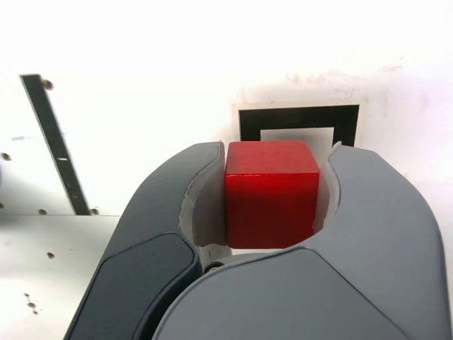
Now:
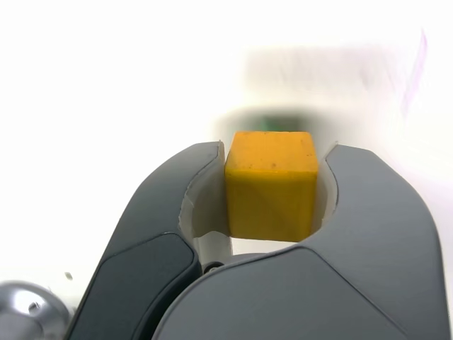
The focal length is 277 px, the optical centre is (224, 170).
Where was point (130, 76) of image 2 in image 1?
out of view
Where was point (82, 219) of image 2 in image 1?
out of view
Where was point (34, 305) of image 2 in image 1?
out of view
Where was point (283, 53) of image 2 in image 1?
out of view
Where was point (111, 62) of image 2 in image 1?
out of view
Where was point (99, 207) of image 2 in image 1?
out of view
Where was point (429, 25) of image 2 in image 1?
out of view
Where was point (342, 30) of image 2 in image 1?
out of view
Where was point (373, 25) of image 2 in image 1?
out of view
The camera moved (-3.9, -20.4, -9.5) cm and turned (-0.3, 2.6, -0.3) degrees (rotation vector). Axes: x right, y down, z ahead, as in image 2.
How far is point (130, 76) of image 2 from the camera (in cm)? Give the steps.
In image 1: out of view, so can't triangulate
Depth: about 22.2 cm
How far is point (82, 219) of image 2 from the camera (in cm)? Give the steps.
In image 1: out of view, so can't triangulate
Depth: about 29.4 cm
